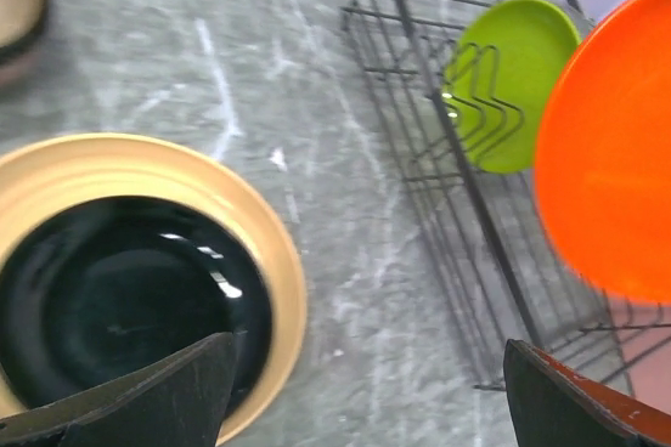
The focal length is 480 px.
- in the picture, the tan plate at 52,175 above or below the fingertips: above
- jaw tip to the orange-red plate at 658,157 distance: 17.9 centimeters
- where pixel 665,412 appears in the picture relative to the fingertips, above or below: below
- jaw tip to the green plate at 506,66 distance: 37.5 centimeters
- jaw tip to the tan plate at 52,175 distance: 24.2 centimeters
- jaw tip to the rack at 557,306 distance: 41.5 centimeters
